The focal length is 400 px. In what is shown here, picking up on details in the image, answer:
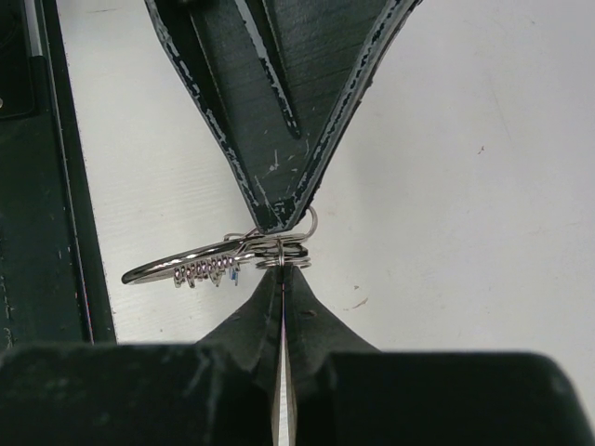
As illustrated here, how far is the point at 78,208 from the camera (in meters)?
0.382

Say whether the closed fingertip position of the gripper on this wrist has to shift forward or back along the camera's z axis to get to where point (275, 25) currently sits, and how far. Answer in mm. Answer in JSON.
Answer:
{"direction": "back", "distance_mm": 41}

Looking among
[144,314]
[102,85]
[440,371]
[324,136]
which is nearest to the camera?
[440,371]

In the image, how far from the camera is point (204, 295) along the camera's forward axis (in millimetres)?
379

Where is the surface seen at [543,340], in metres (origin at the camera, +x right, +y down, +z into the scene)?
(0.249, 0.120, 0.410)

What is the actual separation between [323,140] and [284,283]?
0.044m

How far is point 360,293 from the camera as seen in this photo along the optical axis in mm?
397

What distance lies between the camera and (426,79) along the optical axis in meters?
0.449

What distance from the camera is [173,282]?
378 millimetres

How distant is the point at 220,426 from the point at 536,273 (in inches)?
18.31

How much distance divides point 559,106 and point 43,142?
0.556m

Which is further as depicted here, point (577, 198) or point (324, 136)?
point (577, 198)

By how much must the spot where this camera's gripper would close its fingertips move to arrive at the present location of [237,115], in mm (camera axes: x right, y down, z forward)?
(-13, -51, -29)

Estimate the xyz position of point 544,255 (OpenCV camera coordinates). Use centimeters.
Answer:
(26.0, 3.5, 42.7)

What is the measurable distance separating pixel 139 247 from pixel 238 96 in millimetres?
301

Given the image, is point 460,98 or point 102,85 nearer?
point 102,85

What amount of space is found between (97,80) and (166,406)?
45.5cm

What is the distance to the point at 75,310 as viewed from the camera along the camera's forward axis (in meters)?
0.365

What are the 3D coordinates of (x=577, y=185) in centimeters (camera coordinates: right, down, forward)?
(30.8, -4.1, 44.6)

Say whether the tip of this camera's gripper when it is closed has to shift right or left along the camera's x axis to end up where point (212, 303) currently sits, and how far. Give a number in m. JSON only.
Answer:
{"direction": "left", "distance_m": 0.076}

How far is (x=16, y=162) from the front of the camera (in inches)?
15.02

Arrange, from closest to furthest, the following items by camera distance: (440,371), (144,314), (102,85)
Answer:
(440,371) < (144,314) < (102,85)

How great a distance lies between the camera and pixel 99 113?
40.1cm

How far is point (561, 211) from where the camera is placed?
43.8 centimetres

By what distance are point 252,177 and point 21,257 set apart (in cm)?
34.6

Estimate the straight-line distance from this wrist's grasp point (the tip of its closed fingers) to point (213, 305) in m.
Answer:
0.249
